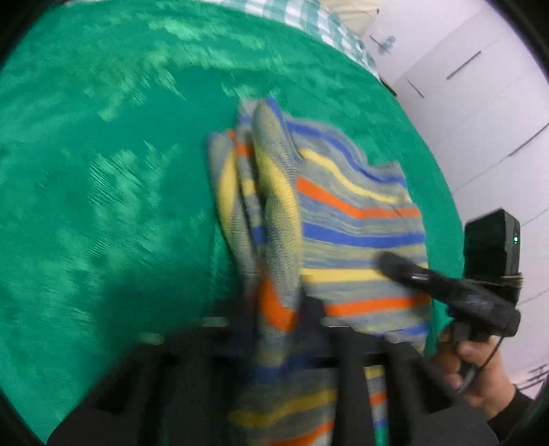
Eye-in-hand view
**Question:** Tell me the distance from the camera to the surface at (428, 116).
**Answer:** Its depth is about 109.4 cm.

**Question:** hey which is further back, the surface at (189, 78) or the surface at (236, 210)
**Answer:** The surface at (189, 78), I'd say.

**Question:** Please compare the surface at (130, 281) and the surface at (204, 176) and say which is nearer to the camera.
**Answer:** I'd say the surface at (130, 281).

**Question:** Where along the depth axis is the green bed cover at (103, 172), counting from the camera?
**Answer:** The camera is 8.5 cm from the green bed cover at (103, 172).

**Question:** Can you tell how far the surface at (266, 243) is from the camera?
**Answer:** Around 9.7 cm.

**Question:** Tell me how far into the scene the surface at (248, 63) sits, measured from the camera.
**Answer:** Roughly 19.8 cm.

